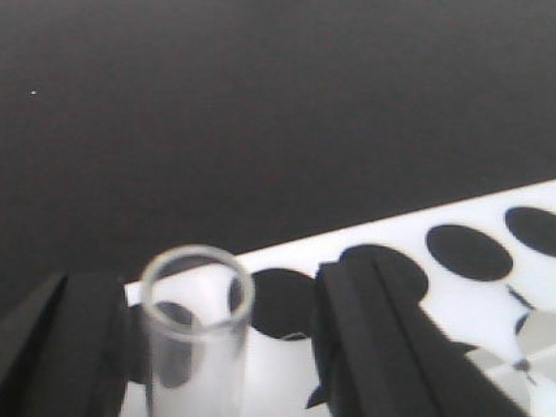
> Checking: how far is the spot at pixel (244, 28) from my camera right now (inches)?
Roughly 19.6 in.
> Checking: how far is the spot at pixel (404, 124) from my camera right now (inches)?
Roughly 16.4 in.
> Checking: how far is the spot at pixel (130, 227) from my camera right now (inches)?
Roughly 12.1 in.
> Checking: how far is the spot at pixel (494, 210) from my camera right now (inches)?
Roughly 7.9 in.
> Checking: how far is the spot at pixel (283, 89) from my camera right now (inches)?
Roughly 17.0 in.
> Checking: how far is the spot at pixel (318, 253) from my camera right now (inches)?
Roughly 7.0 in.
